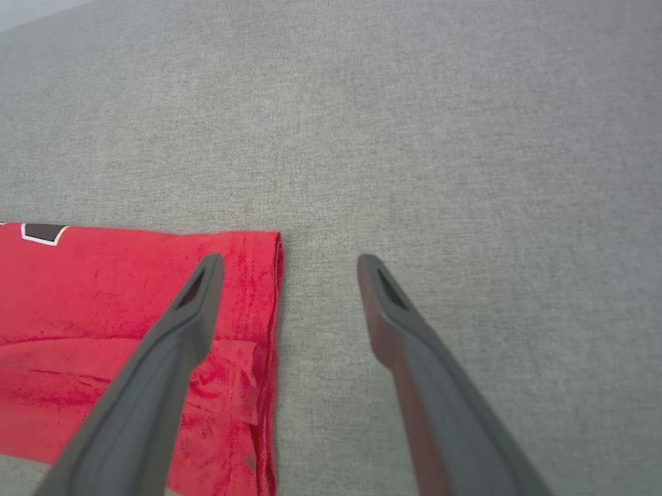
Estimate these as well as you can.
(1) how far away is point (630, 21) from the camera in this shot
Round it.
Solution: Its depth is about 23 cm.
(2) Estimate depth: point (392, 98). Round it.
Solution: I'd estimate 22 cm.
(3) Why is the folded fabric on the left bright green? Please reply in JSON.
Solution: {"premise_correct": false, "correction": "The folded fabric on the left is red, not green."}
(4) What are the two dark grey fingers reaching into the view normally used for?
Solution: Gripping and picking things up
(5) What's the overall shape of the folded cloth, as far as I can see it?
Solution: Roughly rectangular
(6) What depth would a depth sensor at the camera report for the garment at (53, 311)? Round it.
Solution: I'd estimate 19 cm.
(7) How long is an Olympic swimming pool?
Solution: 50 metres
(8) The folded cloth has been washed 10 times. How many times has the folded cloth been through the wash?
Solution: 10 times
